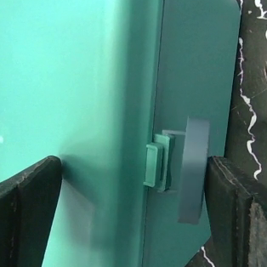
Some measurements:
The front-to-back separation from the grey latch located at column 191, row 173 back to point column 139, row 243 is 3.0 centimeters.
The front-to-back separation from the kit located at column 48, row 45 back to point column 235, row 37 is 8.5 centimeters.
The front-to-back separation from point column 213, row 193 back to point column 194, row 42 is 5.3 centimeters.
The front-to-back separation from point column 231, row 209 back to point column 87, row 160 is 4.2 centimeters.
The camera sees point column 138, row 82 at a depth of 14.3 centimeters.
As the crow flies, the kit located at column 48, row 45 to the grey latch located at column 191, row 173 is 8.5 centimeters.
